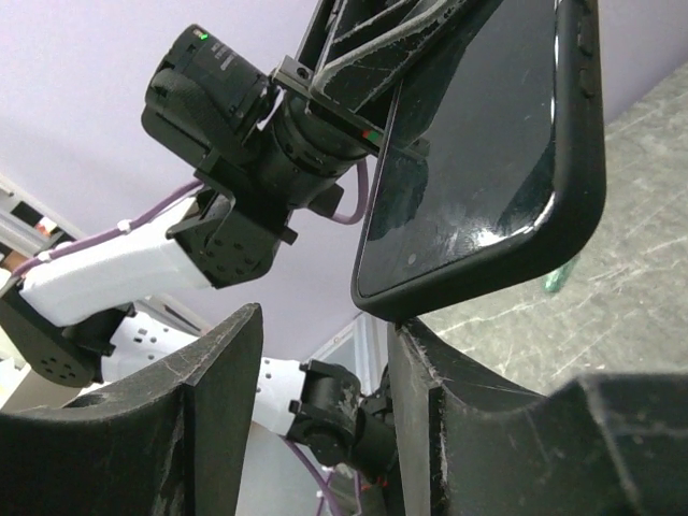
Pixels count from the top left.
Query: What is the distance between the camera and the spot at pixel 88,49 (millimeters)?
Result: 618mm
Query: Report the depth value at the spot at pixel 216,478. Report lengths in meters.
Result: 0.096m
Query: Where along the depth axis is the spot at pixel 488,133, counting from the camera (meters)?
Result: 0.107m
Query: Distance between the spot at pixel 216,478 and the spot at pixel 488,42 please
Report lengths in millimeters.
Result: 125mm
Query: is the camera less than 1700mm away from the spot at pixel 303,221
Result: Yes
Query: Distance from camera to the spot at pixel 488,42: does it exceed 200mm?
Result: No
